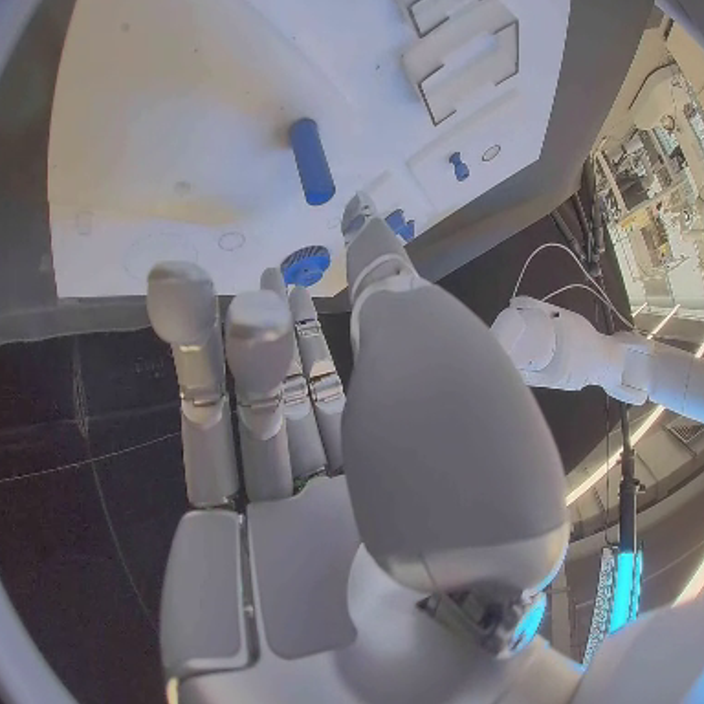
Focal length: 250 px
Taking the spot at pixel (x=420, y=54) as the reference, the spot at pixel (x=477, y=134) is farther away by 3.1 inches.
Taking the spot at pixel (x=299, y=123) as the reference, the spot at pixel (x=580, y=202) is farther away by 13.6 inches.
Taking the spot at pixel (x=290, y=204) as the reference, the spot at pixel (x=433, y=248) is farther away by 9.7 inches.
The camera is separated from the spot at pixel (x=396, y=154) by 6.8 inches.
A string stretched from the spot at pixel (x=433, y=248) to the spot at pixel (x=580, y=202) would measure 21.2 inches.
